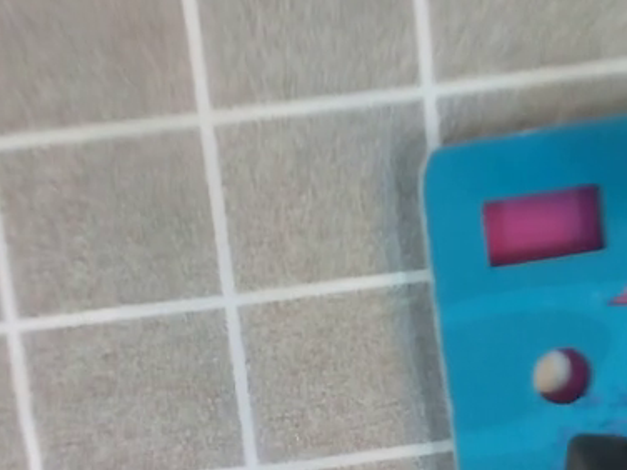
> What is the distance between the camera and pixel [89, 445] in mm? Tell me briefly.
229 mm from the camera.
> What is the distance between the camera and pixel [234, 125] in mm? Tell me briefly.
224 mm from the camera.
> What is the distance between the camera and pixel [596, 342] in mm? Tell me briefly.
218 mm from the camera.
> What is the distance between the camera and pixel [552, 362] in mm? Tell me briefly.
219 mm from the camera.
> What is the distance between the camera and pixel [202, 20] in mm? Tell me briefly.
223 mm from the camera.
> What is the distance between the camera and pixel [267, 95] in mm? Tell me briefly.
224 mm from the camera.
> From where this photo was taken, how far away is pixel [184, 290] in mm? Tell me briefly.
Around 227 mm.
